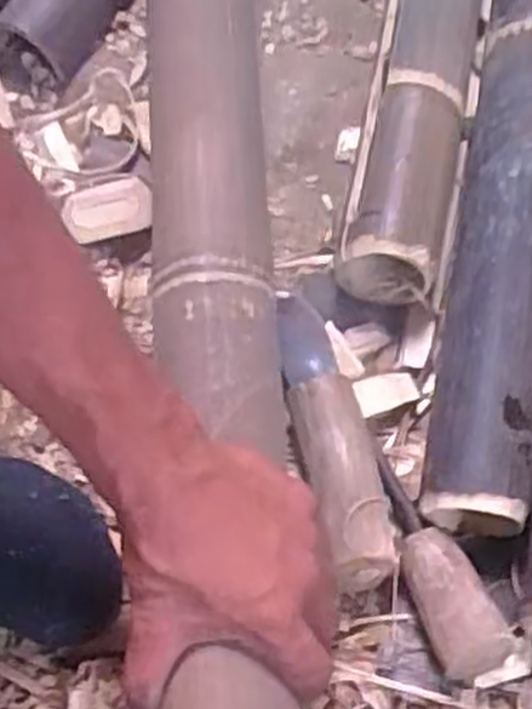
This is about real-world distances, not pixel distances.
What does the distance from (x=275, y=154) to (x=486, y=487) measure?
1.010 feet

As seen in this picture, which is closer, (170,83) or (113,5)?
(170,83)

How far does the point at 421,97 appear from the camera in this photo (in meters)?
0.609

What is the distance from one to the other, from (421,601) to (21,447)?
272 millimetres

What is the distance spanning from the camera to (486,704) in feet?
1.612

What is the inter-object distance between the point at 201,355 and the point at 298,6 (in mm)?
357

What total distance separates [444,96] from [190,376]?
0.836 ft

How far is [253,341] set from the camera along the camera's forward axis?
52.0 cm

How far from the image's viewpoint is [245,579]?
1.390 ft

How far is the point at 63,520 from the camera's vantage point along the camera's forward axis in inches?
21.40

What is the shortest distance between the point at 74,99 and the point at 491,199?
0.311 m

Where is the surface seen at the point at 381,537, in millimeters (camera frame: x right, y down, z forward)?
(64, 103, 503)

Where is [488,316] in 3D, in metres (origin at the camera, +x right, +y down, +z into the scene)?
(0.130, -0.020, 0.537)

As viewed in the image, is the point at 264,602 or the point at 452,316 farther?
the point at 452,316

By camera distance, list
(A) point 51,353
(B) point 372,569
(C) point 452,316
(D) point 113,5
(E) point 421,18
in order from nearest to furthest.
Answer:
(A) point 51,353 → (B) point 372,569 → (C) point 452,316 → (E) point 421,18 → (D) point 113,5

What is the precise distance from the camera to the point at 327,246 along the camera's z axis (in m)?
0.630

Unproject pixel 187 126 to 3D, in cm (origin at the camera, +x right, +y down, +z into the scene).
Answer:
(-4.8, -13.7, 59.4)

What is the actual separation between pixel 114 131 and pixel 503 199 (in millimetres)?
281

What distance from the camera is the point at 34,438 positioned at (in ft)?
1.952

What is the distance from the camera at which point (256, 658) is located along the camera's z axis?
431mm

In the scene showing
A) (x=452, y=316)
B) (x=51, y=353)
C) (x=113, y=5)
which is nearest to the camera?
(x=51, y=353)

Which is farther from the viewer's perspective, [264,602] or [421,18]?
[421,18]

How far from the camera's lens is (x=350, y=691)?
49.5 cm
